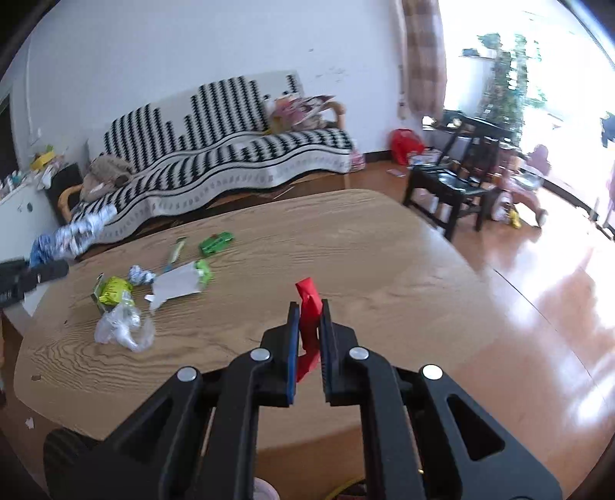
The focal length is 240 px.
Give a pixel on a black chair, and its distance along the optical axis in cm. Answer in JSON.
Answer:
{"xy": [450, 185], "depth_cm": 105.4}

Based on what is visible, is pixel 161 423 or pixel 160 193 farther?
pixel 160 193

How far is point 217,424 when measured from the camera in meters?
0.045

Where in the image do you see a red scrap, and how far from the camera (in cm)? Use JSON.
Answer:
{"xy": [309, 312], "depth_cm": 10.6}

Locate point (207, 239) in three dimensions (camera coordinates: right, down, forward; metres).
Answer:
(-0.230, -0.031, 0.509)

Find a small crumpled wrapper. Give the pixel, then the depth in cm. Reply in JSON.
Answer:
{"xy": [140, 275], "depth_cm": 38.3}

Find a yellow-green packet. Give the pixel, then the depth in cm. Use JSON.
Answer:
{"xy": [113, 290], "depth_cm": 32.6}

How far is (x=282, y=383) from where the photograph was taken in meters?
0.068

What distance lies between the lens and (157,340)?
11.69 inches

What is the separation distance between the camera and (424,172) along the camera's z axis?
3.930ft

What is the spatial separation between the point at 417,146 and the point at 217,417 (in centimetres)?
247.0

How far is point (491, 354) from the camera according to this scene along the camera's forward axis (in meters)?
0.221

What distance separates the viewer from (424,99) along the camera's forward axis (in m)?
1.775

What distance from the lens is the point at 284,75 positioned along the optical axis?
52.77 inches

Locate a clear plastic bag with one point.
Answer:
(123, 327)

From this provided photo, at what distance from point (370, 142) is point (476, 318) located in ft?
7.082

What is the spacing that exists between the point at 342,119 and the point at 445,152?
0.703 m

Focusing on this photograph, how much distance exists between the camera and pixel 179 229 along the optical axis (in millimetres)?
564

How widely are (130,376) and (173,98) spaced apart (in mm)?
1658

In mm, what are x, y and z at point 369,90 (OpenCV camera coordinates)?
(558, -1482, 1759)

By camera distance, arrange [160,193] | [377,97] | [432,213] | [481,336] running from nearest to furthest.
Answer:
[481,336]
[160,193]
[432,213]
[377,97]

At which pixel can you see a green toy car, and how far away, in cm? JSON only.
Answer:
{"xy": [216, 243], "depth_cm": 45.6}
